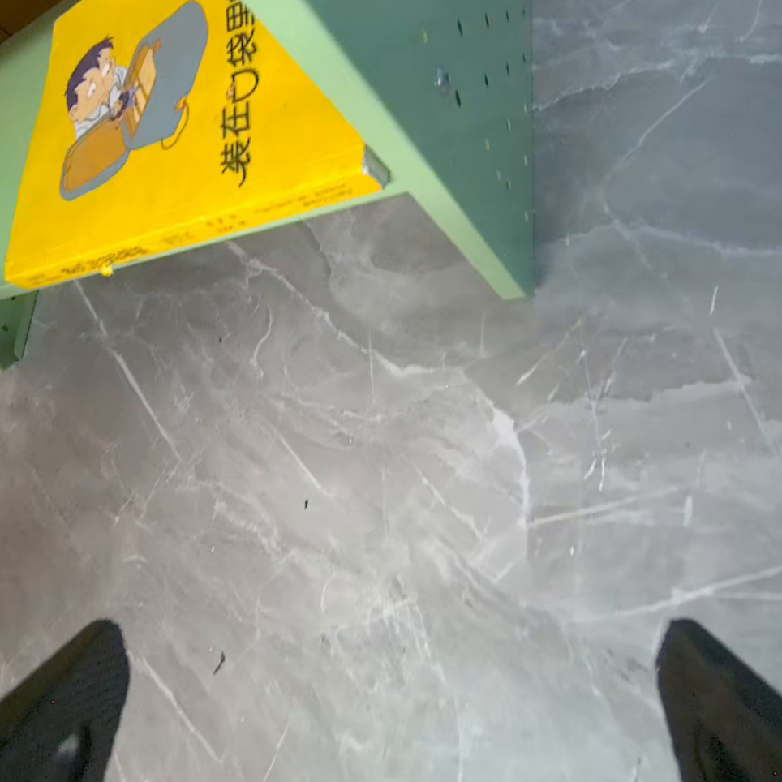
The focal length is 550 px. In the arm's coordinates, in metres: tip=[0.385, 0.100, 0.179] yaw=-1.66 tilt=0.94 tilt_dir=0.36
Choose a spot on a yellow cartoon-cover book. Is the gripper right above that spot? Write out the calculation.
Yellow cartoon-cover book: at (188, 143)
Where the gripper would land: (585, 587)
Offset right in the image ≈ -0.102 m
Offset up in the image ≈ 0.156 m
Image right, in the arm's axes = (cos(yaw), sin(yaw)) = (cos(-1.66), sin(-1.66)) = (-0.089, -0.996)
Image up, in the arm's axes = (-sin(yaw), cos(yaw)) = (0.996, -0.089)
Move = offset right × image right + offset up × image up = -0.102 × (-0.089, -0.996) + 0.156 × (0.996, -0.089) = (0.164, 0.088) m
Target = tip + move = (0.385, 0.100) + (0.164, 0.088) = (0.549, 0.188) m
Length of the move = √(0.164² + 0.088²) = 0.186 m
Lined up (within 0.02 m)? 0.186 ≥ 0.02, so no
